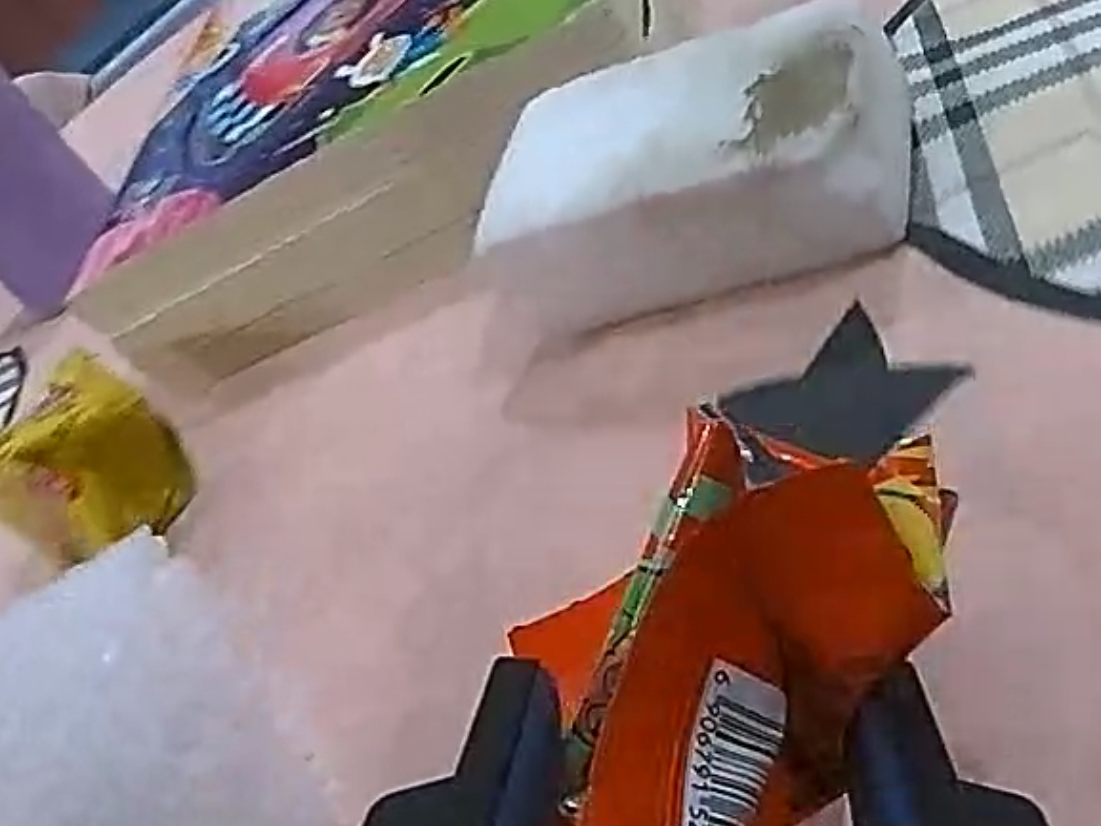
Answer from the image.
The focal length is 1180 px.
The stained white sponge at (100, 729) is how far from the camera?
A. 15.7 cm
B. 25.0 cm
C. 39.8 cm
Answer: A
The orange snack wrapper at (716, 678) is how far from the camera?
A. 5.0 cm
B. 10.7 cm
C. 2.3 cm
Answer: B
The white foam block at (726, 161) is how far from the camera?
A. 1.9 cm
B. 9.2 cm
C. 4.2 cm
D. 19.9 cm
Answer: D
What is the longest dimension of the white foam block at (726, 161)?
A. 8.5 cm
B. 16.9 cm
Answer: A
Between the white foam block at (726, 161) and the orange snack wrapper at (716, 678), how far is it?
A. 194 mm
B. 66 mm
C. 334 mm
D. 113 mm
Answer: D
